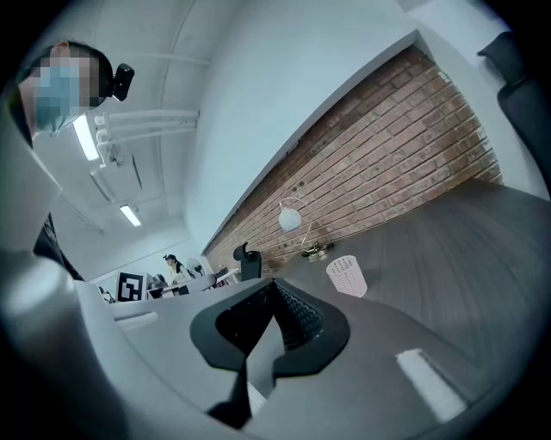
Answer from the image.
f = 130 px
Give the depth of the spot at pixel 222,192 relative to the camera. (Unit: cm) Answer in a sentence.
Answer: Seen from the camera, the spot at pixel 222,192 lies at a depth of 135.1 cm.
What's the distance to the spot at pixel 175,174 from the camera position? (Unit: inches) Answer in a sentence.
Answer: The estimated depth of the spot at pixel 175,174 from the camera is 88.7 in.
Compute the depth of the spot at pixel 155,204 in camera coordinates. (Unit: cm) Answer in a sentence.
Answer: The distance between the lens and the spot at pixel 155,204 is 266.9 cm.
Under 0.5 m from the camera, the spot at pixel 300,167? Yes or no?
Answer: No.
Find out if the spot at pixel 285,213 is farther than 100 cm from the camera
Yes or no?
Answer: No.
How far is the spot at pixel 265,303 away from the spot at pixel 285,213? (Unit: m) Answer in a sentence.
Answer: The spot at pixel 285,213 lies at a distance from the spot at pixel 265,303 of about 0.662 m.
